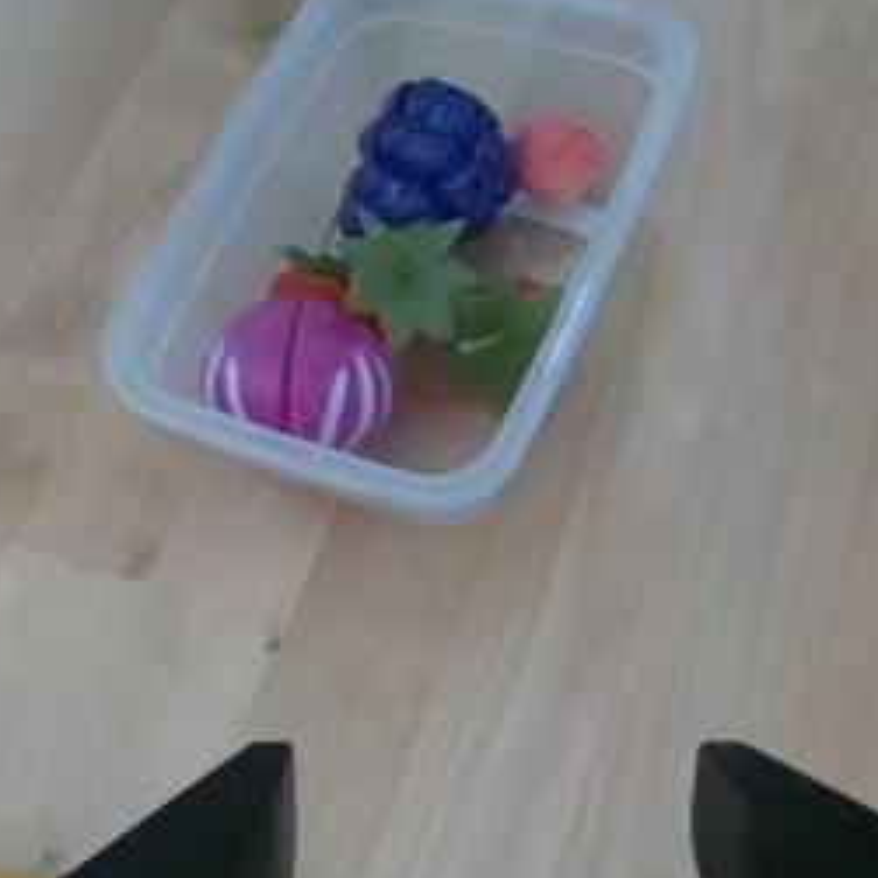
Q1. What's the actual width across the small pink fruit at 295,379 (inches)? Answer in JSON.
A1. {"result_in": 1.9}

